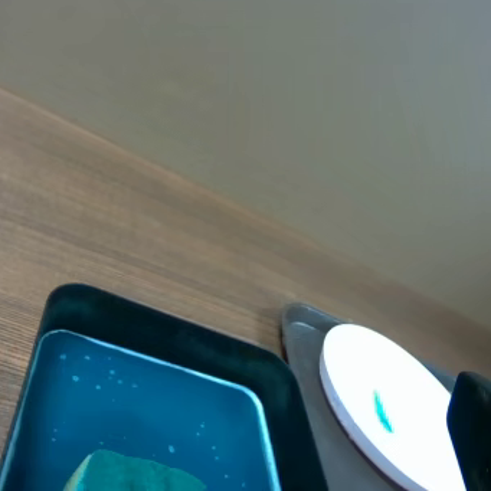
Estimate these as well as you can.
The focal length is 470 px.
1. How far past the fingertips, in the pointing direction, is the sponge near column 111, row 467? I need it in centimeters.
8.1 centimeters
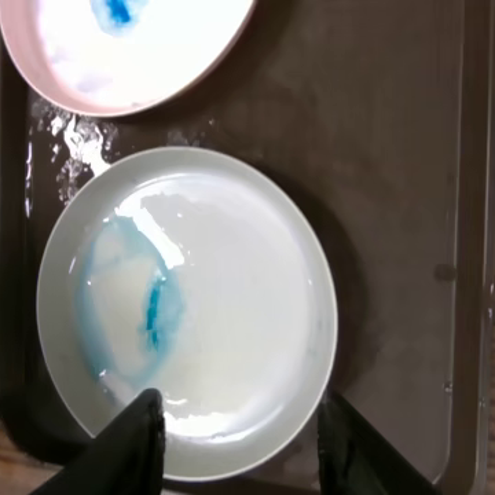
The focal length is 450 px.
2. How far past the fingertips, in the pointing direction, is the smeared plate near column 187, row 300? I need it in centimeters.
15.5 centimeters
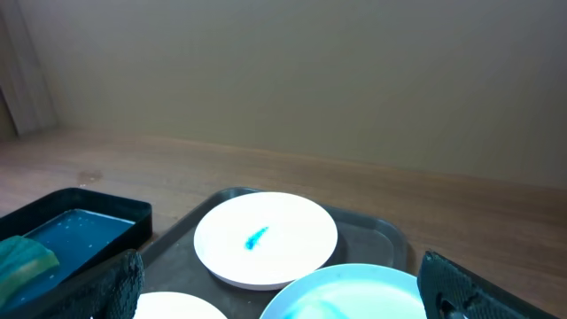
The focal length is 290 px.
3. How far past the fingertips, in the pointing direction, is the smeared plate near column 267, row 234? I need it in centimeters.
24.4 centimeters
